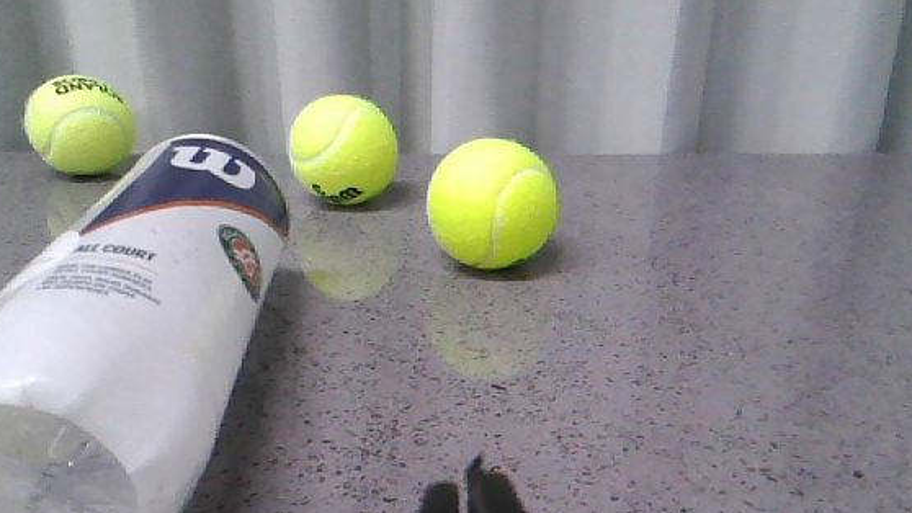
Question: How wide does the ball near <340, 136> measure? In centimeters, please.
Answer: 6.7

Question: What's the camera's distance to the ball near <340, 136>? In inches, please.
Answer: 19.1

